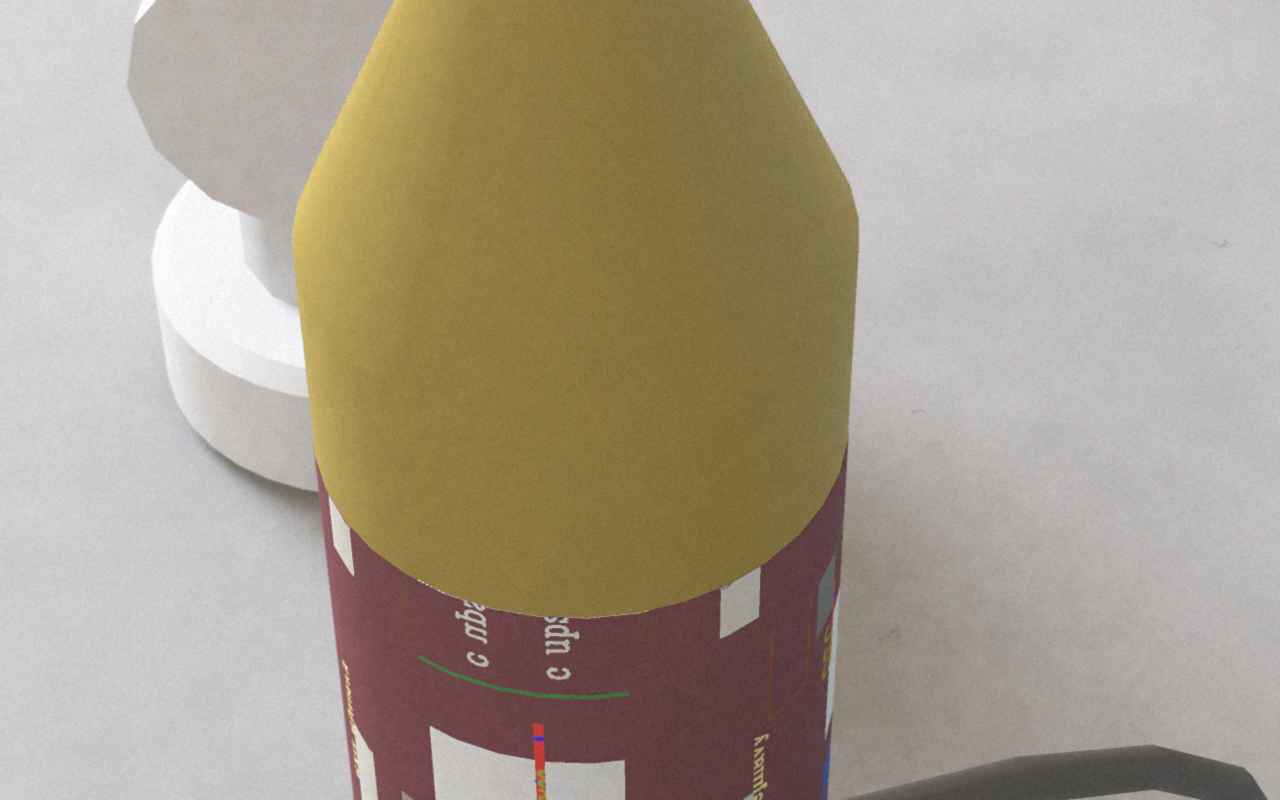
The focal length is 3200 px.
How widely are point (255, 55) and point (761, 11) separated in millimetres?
210

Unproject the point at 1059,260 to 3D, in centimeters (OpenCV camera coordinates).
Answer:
(9.1, -3.0, 69.6)

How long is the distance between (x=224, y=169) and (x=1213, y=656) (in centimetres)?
21.1

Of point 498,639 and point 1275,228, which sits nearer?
point 498,639

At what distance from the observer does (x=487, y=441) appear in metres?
0.405

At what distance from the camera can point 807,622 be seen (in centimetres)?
45.5

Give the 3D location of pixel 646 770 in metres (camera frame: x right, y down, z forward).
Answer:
(0.001, 0.052, 0.452)

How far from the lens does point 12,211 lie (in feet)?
2.326

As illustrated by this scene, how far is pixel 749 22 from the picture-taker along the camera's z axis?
0.402 meters

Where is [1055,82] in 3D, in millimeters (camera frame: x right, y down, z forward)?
(96, -73, 738)

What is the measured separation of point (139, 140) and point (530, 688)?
319mm

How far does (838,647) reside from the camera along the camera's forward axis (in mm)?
619

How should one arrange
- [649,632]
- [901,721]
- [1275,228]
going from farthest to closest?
[1275,228] → [901,721] → [649,632]

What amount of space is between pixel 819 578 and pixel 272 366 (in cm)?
20.2

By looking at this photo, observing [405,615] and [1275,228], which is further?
[1275,228]

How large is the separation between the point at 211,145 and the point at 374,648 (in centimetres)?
16.5

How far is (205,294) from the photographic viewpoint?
63.9 centimetres

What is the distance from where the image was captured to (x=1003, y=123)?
72.8cm

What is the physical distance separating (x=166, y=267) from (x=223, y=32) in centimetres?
8.8

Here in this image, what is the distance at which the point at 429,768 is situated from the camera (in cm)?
46.2

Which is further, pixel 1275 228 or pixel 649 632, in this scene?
pixel 1275 228

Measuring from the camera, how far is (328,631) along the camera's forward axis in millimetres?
623

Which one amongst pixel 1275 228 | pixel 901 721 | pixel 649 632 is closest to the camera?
pixel 649 632
